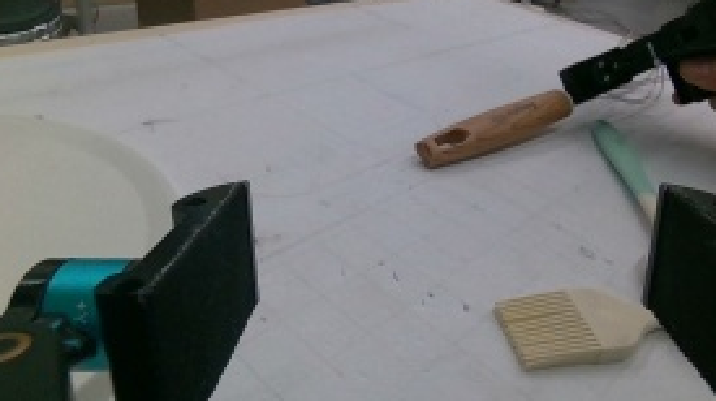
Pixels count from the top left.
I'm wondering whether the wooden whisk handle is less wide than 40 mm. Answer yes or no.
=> yes
